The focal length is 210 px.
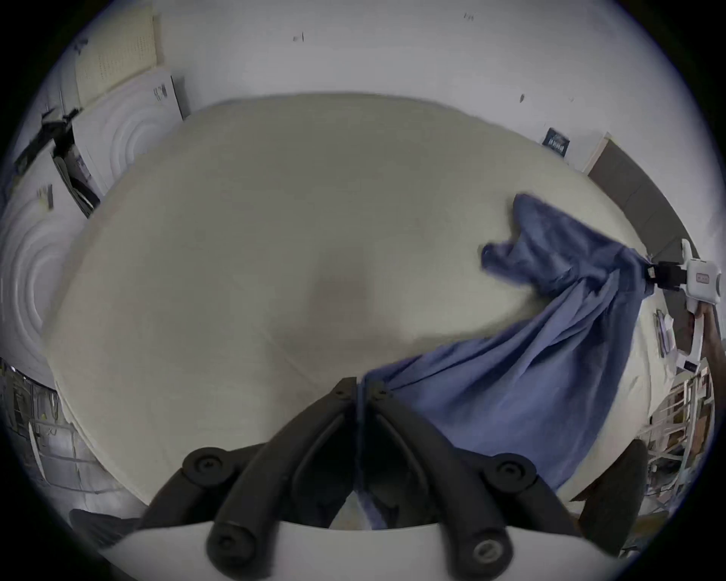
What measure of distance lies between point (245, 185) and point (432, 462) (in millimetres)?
342

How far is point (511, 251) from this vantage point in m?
0.230

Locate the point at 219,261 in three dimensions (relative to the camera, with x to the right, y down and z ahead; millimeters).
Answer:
(-152, -32, 192)

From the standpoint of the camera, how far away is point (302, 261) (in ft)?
0.648

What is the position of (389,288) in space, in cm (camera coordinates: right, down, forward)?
(2.3, -0.2, 19.1)

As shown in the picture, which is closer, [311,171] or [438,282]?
[438,282]

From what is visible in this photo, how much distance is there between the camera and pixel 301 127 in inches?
14.13

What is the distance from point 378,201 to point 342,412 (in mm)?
231

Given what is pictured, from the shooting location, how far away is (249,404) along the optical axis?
13.6 cm

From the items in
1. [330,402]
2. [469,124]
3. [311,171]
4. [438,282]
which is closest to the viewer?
[330,402]

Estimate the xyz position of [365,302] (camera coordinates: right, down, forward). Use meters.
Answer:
(0.002, 0.010, 0.183)

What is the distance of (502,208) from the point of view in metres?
0.272

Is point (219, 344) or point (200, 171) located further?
point (200, 171)

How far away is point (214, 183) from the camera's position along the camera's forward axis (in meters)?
0.255

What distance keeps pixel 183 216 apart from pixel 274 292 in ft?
0.680

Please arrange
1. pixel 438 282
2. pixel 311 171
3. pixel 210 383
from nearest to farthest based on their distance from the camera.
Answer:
pixel 210 383 → pixel 438 282 → pixel 311 171

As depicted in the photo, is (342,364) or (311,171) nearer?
(342,364)

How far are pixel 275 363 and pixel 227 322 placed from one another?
0.198 ft

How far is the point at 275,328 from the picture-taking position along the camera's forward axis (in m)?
0.166

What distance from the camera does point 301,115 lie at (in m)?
0.405

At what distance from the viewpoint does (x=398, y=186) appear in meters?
0.264

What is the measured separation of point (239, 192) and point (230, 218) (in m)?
0.054

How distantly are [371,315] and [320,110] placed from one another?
1.896 ft
